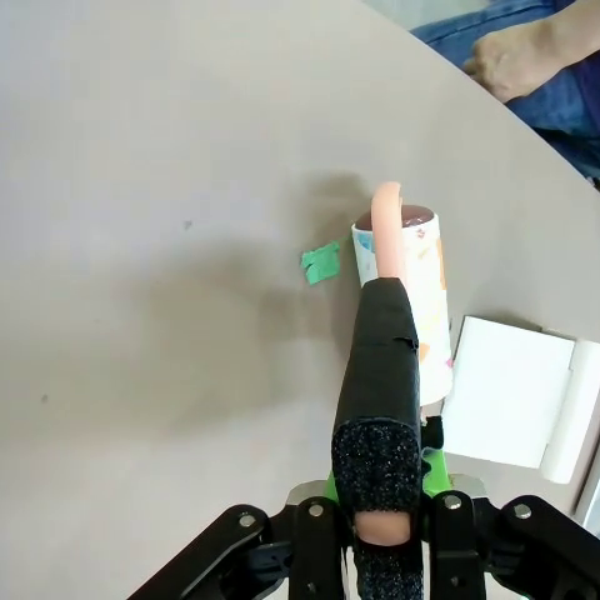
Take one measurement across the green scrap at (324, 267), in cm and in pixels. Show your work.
Real size ≈ 1.7 cm
Edge pixels: (317, 249), (329, 278)
Size in the image = sqrt((329 - 317)^2 + (278 - 249)^2) = 31 px
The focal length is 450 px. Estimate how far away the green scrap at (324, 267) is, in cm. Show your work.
Depth = focal length * real size / size in the image = 450 * 1.7 / 31 = 24.7 cm
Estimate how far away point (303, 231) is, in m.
0.223
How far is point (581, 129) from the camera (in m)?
0.471
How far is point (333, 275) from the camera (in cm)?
23.9
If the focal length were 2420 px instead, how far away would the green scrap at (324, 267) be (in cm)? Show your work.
Depth = focal length * real size / size in the image = 2420 * 1.7 / 31 = 132.7 cm
